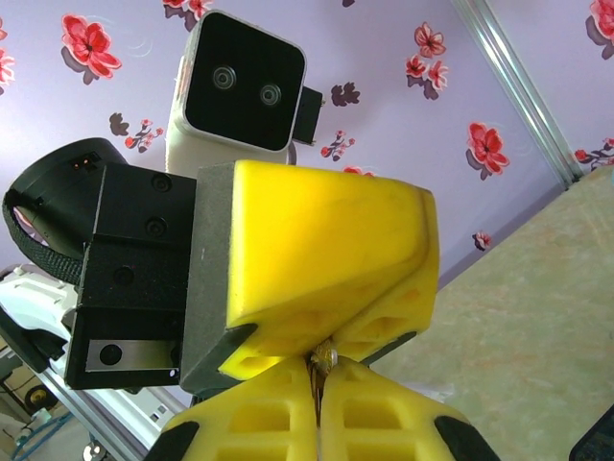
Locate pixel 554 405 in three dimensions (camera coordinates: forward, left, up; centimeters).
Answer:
(36.6, -24.2, -17.3)

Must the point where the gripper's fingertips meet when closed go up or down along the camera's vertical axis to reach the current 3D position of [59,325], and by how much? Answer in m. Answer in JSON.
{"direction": "down", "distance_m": 0.037}

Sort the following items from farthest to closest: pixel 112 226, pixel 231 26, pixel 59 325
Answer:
pixel 59 325 > pixel 231 26 > pixel 112 226

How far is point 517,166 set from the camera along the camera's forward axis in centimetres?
77.7

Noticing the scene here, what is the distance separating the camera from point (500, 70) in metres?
0.743

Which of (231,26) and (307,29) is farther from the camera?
(307,29)

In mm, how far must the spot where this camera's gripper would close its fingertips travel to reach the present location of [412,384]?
482

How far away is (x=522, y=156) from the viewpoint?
2.546 feet

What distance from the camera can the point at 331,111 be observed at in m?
0.718

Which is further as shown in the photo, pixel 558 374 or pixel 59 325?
pixel 558 374

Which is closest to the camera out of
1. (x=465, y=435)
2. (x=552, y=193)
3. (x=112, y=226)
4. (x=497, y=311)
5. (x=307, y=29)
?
(x=465, y=435)

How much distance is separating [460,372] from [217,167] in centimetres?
49.5

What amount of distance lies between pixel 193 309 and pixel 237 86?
0.087 m

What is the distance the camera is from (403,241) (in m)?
0.063

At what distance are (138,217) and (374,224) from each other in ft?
0.262

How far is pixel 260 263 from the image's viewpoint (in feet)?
0.218

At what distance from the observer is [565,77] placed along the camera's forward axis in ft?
2.175

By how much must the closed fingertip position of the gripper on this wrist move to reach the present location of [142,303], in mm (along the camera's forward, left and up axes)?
(19, 52, 15)

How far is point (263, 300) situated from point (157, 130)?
2.280ft

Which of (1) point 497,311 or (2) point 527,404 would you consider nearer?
(2) point 527,404

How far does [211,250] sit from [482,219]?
0.794m

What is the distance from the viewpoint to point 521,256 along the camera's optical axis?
2.025ft

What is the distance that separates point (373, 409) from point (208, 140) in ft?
0.357

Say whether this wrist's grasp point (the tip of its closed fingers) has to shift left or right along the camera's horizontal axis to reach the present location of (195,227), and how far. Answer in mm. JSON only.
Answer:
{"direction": "left", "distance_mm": 32}

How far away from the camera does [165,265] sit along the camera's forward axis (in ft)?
0.384

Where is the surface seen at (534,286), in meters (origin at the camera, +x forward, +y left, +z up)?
(0.534, -0.325, -0.080)

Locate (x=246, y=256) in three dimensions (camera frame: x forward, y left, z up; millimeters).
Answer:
(67, 11, -5)
